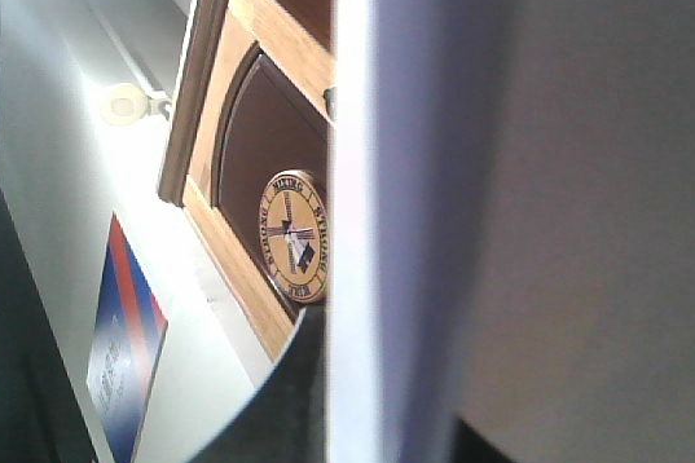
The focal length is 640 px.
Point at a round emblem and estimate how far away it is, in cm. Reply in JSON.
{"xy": [293, 212], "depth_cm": 73.9}
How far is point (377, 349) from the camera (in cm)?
9.7
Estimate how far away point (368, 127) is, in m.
0.070
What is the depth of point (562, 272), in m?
0.309
